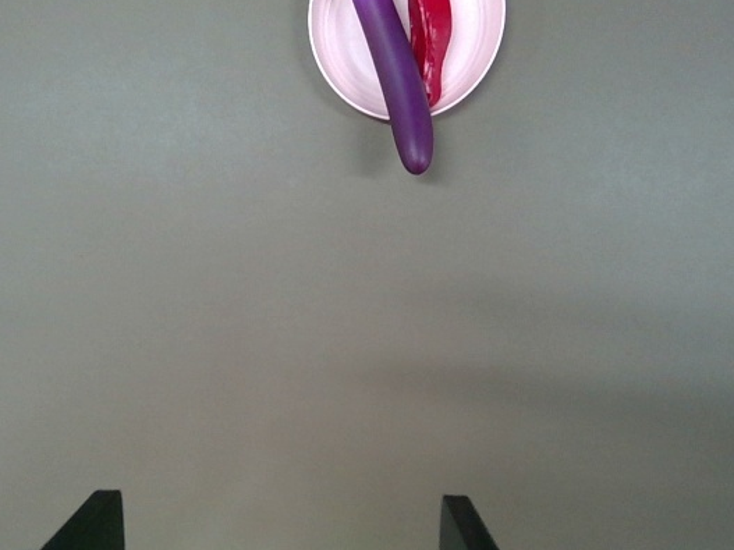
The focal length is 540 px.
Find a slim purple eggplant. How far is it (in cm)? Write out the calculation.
Position in the image: (382, 24)
Edge pixels: (379, 79), (417, 67)
Span in pixels = √((417 - 379)² + (79 - 67)²) = 40 px
Physical span ≈ 3.9 cm
Depth = focal length · physical span / span in pixels = 540 · 3.9 / 40 = 52.6 cm
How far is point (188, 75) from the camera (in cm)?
59.1
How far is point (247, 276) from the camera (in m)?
0.638
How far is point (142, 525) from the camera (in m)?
0.724
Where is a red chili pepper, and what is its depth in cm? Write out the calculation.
Position in the image: (431, 41)
Edge pixels: (411, 45), (448, 40)
Span in pixels = √((448 - 411)² + (45 - 40)²) = 37 px
Physical span ≈ 3.7 cm
Depth = focal length · physical span / span in pixels = 540 · 3.7 / 37 = 54.0 cm
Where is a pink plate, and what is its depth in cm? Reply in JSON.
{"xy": [341, 52], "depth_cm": 57.1}
